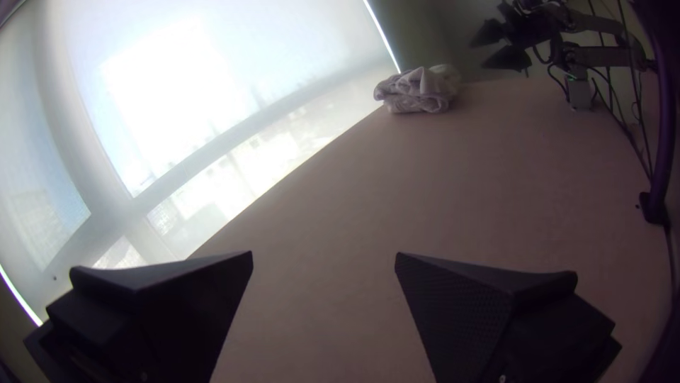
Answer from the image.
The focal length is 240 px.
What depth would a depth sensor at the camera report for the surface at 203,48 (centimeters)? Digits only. 59.9
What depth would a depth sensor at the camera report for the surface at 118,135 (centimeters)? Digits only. 49.5
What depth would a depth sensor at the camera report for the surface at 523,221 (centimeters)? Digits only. 17.0
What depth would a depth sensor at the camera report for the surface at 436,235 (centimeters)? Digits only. 21.5
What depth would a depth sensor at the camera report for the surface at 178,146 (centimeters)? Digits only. 61.0
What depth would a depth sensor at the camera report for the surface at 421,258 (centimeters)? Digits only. 8.6
